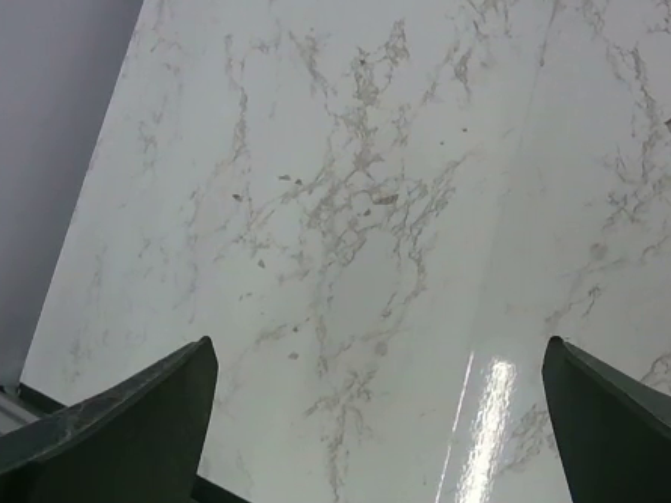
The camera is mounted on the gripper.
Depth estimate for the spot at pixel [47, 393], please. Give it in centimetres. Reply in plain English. I'd estimate 74.4 centimeters.
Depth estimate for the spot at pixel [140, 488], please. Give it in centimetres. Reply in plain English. I'd estimate 10.7 centimeters.
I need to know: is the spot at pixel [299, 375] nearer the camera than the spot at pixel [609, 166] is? No.
